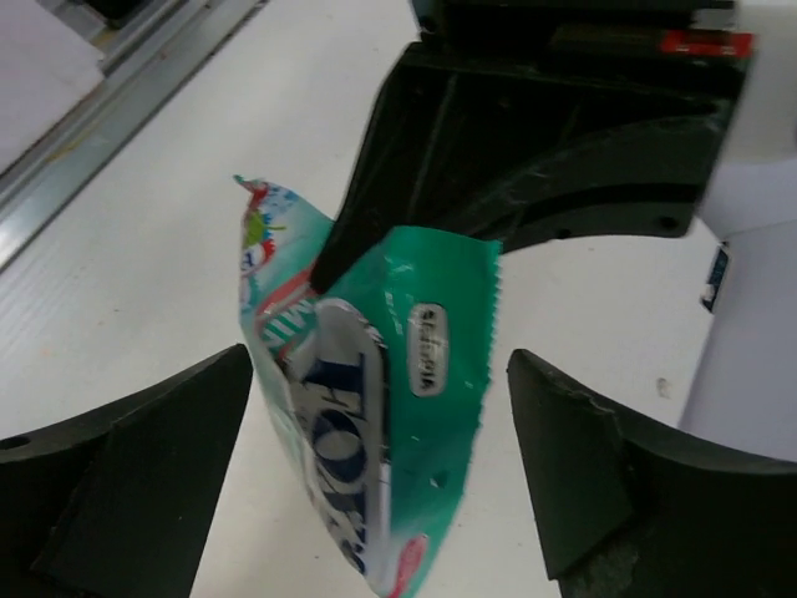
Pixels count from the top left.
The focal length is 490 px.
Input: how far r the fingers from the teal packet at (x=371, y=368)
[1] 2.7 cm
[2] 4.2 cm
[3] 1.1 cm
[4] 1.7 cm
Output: 1
